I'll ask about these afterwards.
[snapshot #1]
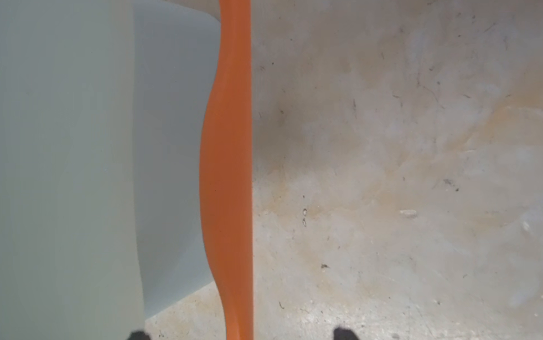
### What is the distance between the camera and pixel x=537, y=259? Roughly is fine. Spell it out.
Eight inches

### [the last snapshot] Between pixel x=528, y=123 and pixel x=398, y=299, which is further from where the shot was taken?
Pixel x=398, y=299

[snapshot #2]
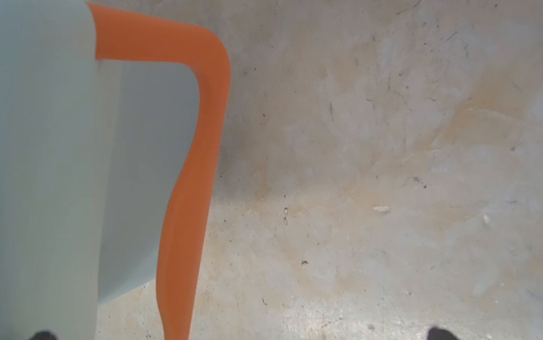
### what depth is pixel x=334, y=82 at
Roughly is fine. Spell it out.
Ten inches

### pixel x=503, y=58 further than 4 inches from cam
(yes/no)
Yes

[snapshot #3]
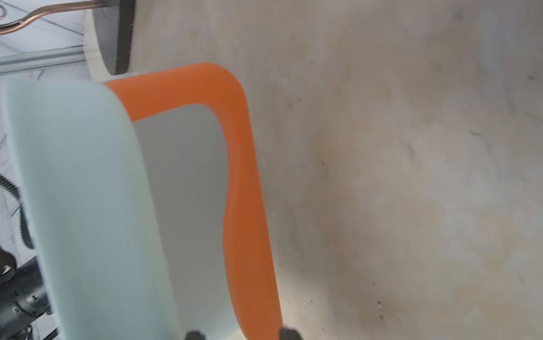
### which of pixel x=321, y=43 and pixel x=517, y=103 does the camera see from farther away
Pixel x=321, y=43

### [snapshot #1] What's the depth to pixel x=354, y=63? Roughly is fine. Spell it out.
Nine inches

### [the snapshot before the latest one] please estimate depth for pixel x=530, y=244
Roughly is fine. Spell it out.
Eight inches

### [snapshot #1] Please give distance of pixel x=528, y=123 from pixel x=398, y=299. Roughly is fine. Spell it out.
Five inches

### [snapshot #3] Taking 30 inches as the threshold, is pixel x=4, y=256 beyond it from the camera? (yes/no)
No

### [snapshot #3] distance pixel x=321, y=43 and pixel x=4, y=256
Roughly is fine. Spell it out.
Sixteen inches

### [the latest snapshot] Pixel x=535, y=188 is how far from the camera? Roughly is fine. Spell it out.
Four inches

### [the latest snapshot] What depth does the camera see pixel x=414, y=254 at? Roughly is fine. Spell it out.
Six inches

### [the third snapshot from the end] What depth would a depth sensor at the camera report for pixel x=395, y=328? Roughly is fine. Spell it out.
Ten inches

